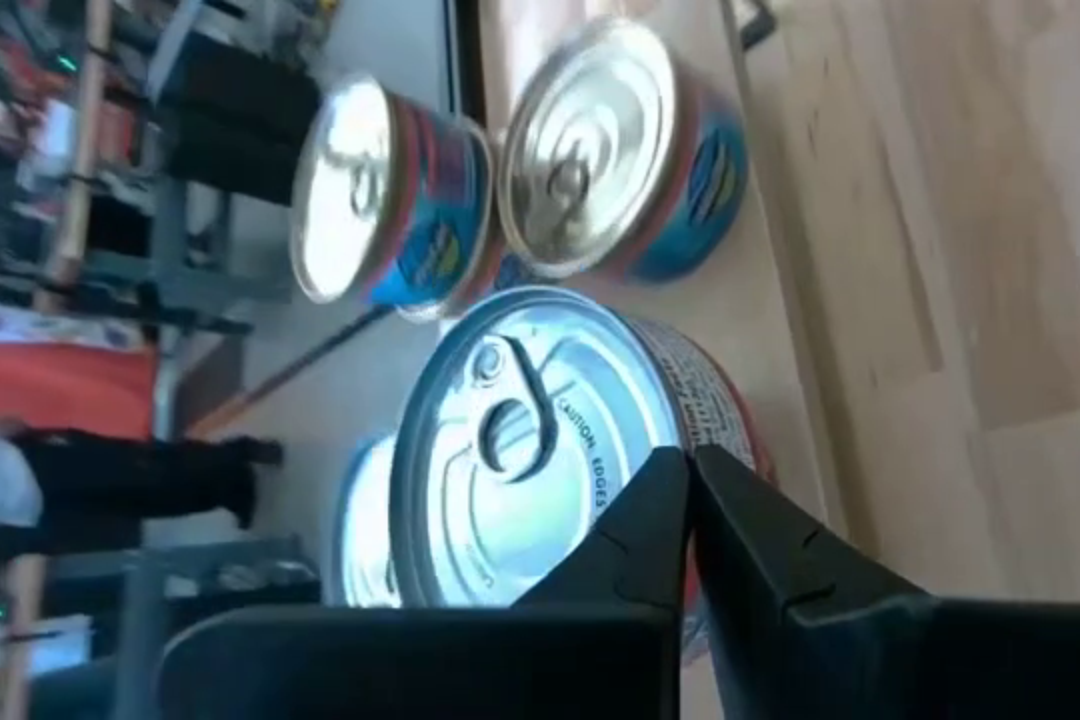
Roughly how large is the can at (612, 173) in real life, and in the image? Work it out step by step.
Real span ~ 8.1 cm
Endpoints: (530, 263), (700, 78)
Span in pixels = sqrt((700 - 530)**2 + (263 - 78)**2) = 251 px
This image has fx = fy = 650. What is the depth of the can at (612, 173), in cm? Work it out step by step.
Distance from the camera = focal length * real span / span in pixels = 650 * 8.1 / 251 = 21.0 cm
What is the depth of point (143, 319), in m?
3.022
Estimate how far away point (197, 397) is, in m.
3.654
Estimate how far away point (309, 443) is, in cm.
258.5
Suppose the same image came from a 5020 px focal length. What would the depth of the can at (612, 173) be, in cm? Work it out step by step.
Distance from the camera = focal length * real span / span in pixels = 5020 * 8.1 / 251 = 162.0 cm
